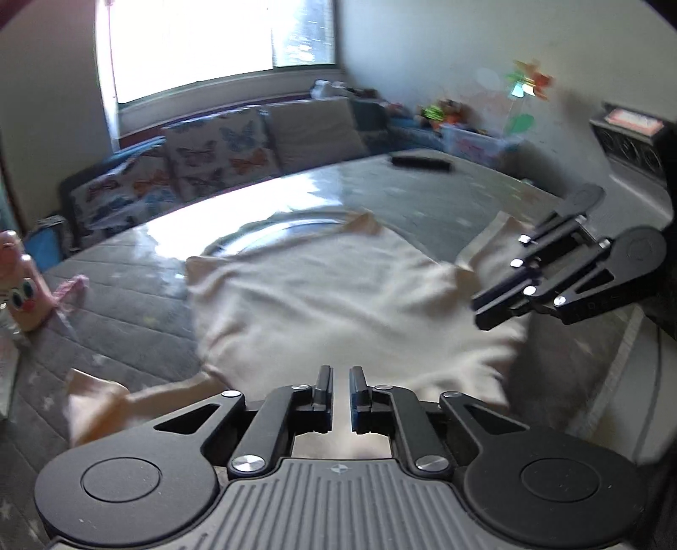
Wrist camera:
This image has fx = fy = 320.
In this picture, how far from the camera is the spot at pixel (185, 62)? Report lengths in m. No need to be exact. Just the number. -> 1.8
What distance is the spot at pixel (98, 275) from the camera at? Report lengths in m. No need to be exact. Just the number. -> 0.4
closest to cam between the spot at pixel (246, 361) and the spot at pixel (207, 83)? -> spot at pixel (246, 361)
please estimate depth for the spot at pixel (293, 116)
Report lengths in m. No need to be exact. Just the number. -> 1.7
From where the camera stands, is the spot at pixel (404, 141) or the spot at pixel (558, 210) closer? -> spot at pixel (558, 210)
